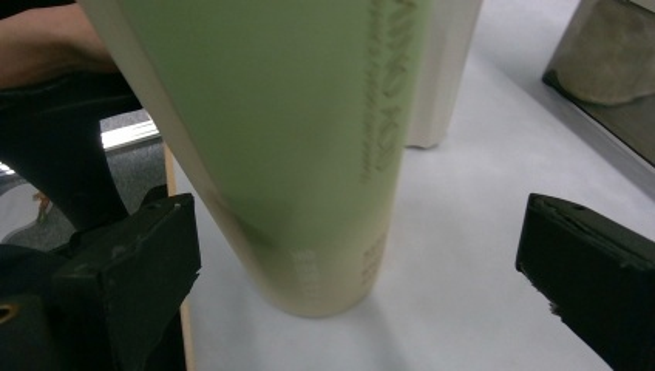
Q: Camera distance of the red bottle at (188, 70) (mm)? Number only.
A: not in this picture
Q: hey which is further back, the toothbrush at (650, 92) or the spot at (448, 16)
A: not in the image
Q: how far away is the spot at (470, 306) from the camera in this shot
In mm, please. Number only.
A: 176
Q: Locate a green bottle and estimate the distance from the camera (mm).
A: (309, 153), 77 millimeters
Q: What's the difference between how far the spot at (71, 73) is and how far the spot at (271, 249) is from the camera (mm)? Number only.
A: 172
